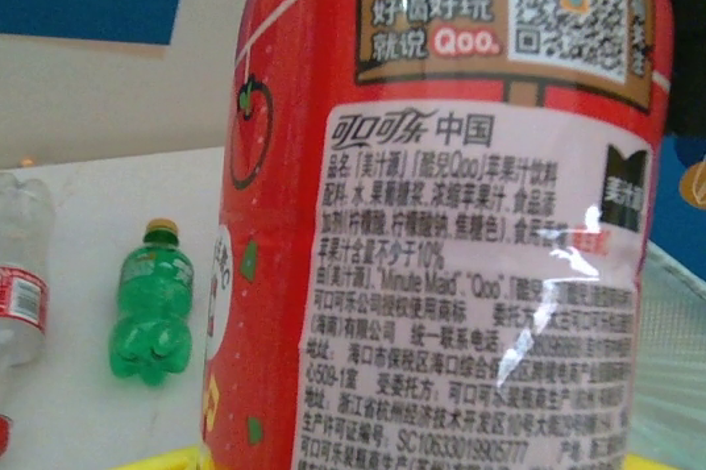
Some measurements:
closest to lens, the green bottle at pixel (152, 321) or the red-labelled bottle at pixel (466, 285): The red-labelled bottle
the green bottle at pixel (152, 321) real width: 56 mm
